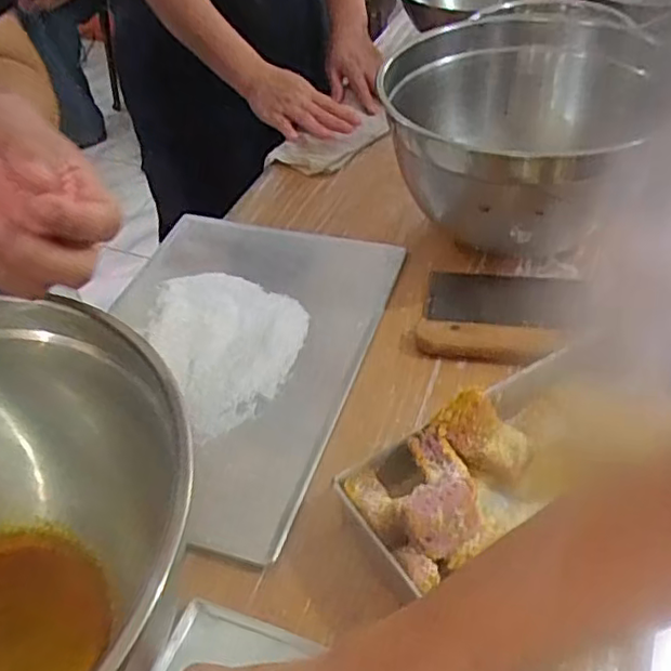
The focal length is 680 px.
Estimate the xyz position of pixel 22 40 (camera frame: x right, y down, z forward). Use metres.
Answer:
(-0.238, -0.224, 0.516)

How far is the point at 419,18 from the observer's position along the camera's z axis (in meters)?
1.003

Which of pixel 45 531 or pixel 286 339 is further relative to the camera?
pixel 286 339

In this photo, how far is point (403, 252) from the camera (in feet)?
2.278

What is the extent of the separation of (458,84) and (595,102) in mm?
148

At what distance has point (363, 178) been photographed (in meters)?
0.799

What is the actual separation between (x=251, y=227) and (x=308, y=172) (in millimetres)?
130

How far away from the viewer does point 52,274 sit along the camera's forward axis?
30.8cm

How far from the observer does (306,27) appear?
107.0 centimetres

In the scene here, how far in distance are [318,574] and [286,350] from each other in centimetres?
21.4

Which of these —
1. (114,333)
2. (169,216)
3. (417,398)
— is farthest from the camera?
(169,216)

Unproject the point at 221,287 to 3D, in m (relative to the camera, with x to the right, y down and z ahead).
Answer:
(-0.113, -0.048, 0.674)

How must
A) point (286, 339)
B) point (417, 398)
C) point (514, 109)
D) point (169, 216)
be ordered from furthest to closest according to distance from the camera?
point (169, 216)
point (514, 109)
point (286, 339)
point (417, 398)

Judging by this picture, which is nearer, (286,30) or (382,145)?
(382,145)

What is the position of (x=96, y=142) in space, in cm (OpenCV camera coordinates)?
(-92.8, -75.2, 264.6)

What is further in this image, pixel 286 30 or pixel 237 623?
pixel 286 30

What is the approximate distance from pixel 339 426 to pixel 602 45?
1.599 ft

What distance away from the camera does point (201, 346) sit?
0.618 m

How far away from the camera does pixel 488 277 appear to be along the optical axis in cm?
67.4

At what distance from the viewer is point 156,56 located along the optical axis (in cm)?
95.5

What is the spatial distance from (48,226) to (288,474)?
0.279 metres

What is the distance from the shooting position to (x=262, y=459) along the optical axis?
52.8cm

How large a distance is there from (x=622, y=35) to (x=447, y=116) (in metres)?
0.188
